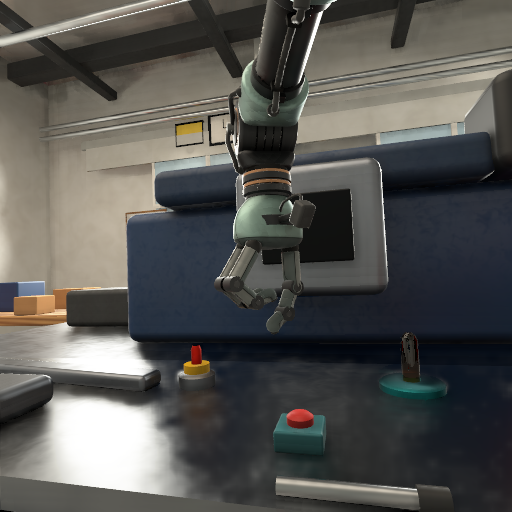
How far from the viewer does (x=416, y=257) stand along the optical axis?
109.2cm

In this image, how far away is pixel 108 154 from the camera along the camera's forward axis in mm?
5117

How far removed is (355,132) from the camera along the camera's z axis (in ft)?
14.041

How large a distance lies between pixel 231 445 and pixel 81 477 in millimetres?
162

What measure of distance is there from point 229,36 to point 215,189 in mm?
3877

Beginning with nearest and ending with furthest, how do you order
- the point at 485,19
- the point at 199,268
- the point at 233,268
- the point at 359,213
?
1. the point at 233,268
2. the point at 359,213
3. the point at 199,268
4. the point at 485,19

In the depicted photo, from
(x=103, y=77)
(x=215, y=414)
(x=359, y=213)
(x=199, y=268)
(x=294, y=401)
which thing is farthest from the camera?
(x=103, y=77)

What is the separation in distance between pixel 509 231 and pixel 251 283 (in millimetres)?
771

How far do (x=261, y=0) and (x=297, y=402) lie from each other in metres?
4.829

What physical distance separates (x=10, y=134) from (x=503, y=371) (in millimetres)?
6205

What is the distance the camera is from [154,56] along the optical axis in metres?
4.545

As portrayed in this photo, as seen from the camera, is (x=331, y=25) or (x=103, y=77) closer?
(x=331, y=25)

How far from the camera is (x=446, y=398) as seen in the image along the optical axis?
1.782ft

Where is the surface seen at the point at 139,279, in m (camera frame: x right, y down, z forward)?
(-0.436, 0.088, 1.323)

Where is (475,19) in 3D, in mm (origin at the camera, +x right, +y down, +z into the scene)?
(2631, -2835, 4236)

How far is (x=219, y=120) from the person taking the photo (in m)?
4.705

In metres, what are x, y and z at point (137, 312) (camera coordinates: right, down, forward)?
(-0.442, 0.211, 1.319)

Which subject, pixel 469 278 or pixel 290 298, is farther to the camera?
pixel 469 278

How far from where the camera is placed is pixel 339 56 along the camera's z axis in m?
4.613

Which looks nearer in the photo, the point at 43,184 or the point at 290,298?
the point at 290,298

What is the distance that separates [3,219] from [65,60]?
226.7cm

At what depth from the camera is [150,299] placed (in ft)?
4.292

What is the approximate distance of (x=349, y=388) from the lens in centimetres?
60.9
